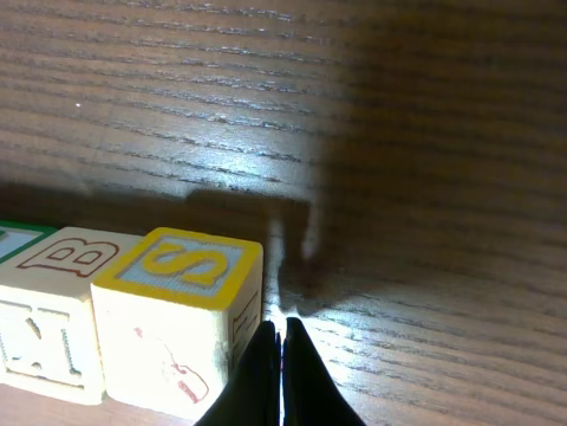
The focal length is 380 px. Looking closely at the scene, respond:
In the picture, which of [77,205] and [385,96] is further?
[77,205]

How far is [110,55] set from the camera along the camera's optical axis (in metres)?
0.088

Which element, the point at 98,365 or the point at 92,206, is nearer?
the point at 98,365

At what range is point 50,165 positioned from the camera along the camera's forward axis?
10.2 centimetres

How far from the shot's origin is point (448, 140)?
0.080m

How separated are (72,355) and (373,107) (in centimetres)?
8.5

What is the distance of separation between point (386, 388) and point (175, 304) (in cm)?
6.8

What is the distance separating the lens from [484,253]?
8.8 cm

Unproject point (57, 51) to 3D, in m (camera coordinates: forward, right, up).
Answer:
(0.090, -0.055, 0.039)

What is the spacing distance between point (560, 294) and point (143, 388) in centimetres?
9.5

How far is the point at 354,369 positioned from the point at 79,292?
0.073 m

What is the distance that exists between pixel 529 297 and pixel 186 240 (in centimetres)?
8.2

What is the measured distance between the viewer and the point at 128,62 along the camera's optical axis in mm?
88

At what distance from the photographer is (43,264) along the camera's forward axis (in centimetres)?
8.8

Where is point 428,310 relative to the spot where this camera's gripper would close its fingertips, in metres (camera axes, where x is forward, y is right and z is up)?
(0.001, 0.038, 0.010)

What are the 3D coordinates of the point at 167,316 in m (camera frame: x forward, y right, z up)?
(0.074, -0.023, -0.020)

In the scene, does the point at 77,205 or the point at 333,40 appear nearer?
the point at 333,40

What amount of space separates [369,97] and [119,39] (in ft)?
0.190

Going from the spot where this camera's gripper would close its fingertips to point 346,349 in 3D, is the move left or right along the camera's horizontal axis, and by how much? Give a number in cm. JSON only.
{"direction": "right", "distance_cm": 2.0}

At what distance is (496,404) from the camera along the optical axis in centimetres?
10.2

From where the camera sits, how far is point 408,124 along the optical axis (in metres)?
0.081

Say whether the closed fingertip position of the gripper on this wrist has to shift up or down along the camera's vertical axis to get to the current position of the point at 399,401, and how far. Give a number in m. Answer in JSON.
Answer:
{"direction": "down", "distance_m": 0.018}

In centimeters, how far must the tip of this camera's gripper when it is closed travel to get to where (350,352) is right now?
2.3

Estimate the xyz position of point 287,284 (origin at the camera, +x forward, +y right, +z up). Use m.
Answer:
(0.101, 0.001, -0.019)

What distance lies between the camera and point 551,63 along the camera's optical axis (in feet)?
0.236
